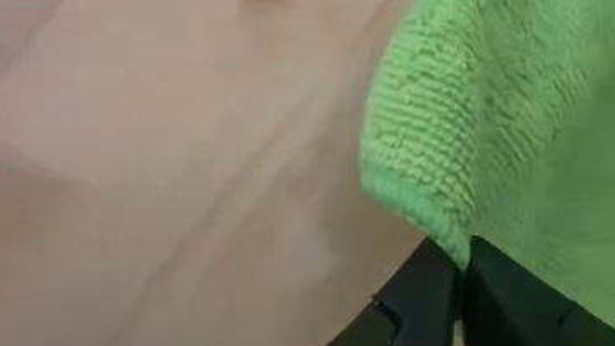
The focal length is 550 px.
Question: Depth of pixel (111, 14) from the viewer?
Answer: about 136 mm

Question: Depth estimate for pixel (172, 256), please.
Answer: about 127 mm

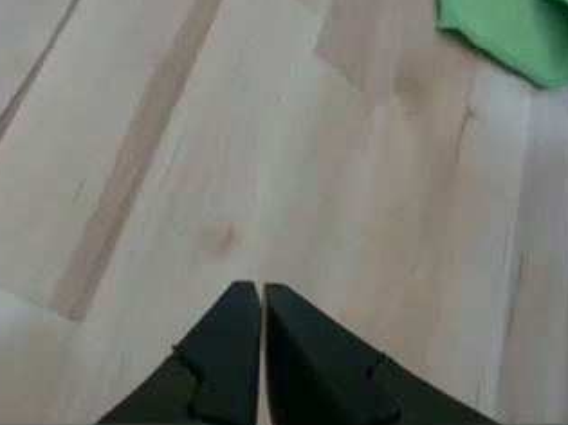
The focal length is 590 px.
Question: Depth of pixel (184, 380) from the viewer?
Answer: about 67 mm

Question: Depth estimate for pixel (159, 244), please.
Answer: about 180 mm

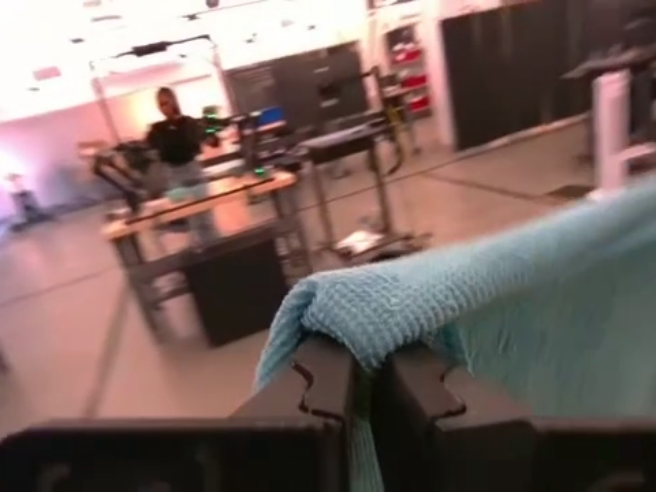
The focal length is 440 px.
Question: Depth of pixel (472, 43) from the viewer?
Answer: about 5165 mm

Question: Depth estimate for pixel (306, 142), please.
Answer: about 3247 mm

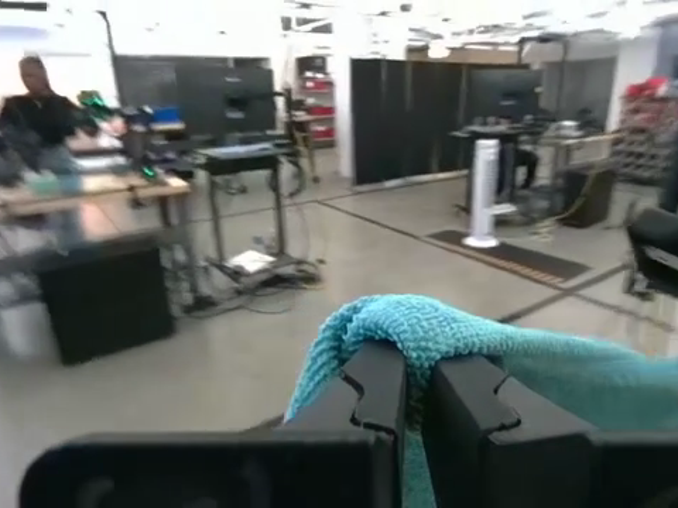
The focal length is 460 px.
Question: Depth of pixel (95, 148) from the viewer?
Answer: about 3373 mm

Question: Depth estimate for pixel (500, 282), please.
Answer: about 3414 mm

